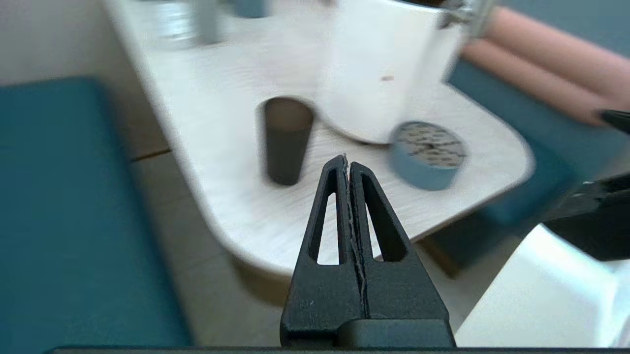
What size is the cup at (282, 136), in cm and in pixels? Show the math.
Real span ≈ 12.2 cm
Edge pixels: (271, 179), (292, 98)
Span in the image = sqrt((292 - 271)^2 + (179 - 98)^2) = 84 px
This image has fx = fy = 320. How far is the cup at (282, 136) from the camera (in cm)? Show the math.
Depth = focal length * real span / span in the image = 320 * 12.2 / 84 = 46.5 cm
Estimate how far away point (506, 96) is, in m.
1.243
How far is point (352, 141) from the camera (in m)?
0.602
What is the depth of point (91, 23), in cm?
107.8
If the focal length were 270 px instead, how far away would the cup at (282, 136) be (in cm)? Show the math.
Depth = focal length * real span / span in the image = 270 * 12.2 / 84 = 39.2 cm
